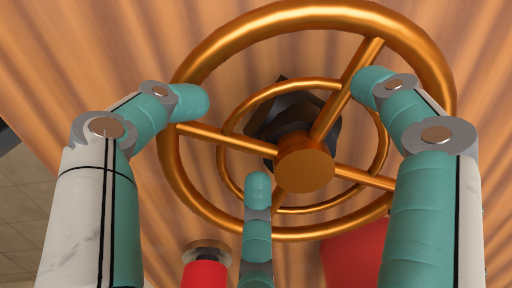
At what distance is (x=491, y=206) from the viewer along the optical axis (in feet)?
1.04

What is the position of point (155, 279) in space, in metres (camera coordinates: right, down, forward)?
(-0.177, 0.239, 0.418)

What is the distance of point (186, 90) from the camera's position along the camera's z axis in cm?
11.0

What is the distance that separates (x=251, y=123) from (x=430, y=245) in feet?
0.59

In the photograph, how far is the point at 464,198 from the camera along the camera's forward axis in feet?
0.17

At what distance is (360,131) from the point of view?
9.49 inches

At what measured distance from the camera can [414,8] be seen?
17.6cm

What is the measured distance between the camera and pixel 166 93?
10.1 centimetres

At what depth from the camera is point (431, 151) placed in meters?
0.06

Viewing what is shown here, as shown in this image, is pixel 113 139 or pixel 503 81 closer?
pixel 113 139

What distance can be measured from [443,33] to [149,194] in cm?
33.1

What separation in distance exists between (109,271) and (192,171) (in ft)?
0.74

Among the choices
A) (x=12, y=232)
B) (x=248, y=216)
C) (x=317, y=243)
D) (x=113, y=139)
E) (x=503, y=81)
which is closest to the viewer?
(x=113, y=139)

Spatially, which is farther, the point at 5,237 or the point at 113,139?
the point at 5,237

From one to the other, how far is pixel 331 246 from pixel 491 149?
0.710ft

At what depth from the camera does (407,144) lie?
70mm

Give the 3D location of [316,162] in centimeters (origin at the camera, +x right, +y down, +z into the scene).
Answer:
(4.2, 1.3, 16.5)

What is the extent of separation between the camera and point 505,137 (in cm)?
25.0

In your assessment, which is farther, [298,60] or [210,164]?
[210,164]

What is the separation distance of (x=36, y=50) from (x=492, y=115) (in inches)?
16.23

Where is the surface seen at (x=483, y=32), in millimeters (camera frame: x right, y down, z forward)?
(180, -88, 188)

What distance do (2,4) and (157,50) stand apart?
107 millimetres

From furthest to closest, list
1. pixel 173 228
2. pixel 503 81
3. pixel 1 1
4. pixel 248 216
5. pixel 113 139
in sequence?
1. pixel 173 228
2. pixel 503 81
3. pixel 1 1
4. pixel 248 216
5. pixel 113 139
